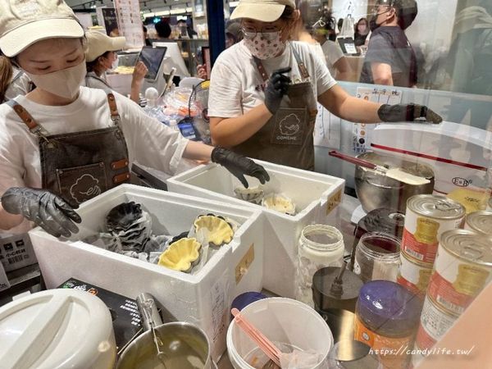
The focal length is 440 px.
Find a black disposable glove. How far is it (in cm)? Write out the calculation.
Location: (407, 113)
Endpoints: (377, 111), (442, 118)
Apparent span = √((442 - 377)² + (118 - 111)²) = 65 px
Actual span ≈ 20.6 cm
Distance = focal length · actual span / apparent span = 440 · 20.6 / 65 = 139.4 cm
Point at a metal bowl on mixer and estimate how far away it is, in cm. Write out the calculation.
Location: (387, 186)
Endpoints: (355, 184), (433, 179)
Apparent span = √((433 - 355)² + (184 - 179)²) = 78 px
Actual span ≈ 22.5 cm
Distance = focal length · actual span / apparent span = 440 · 22.5 / 78 = 126.9 cm
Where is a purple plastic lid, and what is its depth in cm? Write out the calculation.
Location: (389, 307)
Endpoints: (359, 297), (419, 318)
Apparent span = √((419 - 359)² + (318 - 297)²) = 64 px
Actual span ≈ 11.1 cm
Distance = focal length · actual span / apparent span = 440 · 11.1 / 64 = 76.3 cm
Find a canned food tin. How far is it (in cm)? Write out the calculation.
Location: (429, 225)
Endpoints: (408, 257), (446, 198)
Apparent span = √((446 - 408)² + (257 - 198)²) = 70 px
Actual span ≈ 12.4 cm
Distance = focal length · actual span / apparent span = 440 · 12.4 / 70 = 77.9 cm
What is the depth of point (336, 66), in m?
1.763
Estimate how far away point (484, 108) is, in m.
1.103
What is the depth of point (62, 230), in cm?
98.8
